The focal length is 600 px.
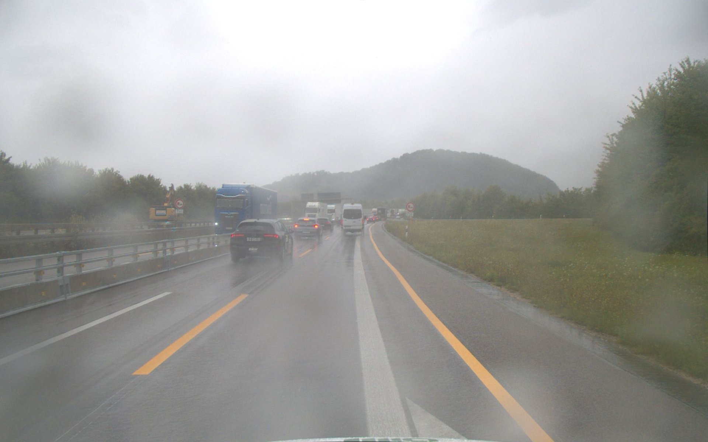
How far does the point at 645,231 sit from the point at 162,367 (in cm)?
2842

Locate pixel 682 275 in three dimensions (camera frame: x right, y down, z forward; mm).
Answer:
(9853, 1702, 18185)

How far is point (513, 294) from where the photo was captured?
13.2 metres

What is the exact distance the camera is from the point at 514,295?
41.6 feet

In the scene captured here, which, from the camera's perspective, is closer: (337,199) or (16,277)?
(16,277)

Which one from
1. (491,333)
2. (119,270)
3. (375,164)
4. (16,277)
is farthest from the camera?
(375,164)

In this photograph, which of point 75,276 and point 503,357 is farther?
point 75,276

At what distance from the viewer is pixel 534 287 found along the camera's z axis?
13131 millimetres

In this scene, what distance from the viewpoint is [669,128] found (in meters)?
33.6

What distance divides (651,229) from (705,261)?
5.85 m

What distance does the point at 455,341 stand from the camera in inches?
292

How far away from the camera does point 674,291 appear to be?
14650 mm

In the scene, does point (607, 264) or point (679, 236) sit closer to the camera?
point (607, 264)

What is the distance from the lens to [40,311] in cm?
1051

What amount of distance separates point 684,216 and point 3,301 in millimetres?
27894

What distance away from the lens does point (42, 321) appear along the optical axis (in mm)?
9896

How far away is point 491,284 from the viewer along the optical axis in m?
14.7

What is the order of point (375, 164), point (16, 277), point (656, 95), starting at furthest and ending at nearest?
point (375, 164)
point (656, 95)
point (16, 277)

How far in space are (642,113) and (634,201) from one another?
12451 mm

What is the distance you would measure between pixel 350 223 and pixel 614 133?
2740 cm

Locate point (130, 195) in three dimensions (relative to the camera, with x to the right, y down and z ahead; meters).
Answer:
(-17.78, -1.63, 46.15)

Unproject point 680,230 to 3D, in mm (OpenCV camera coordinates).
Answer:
(15060, 566, 27995)

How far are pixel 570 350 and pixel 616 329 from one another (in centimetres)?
180
